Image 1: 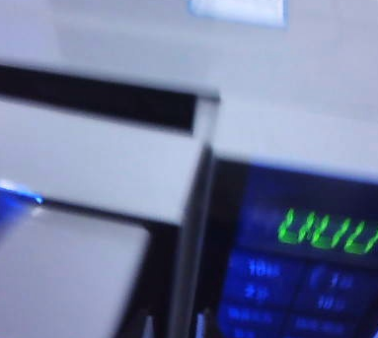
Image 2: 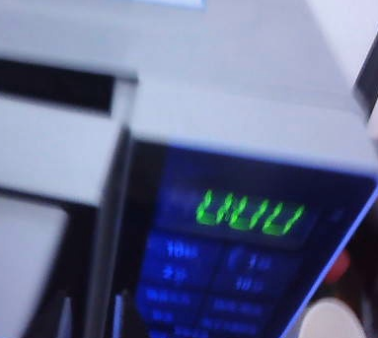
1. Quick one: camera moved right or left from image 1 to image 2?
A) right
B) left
A) right
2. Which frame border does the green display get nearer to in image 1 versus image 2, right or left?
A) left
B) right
B) right
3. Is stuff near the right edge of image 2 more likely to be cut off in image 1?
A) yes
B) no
A) yes
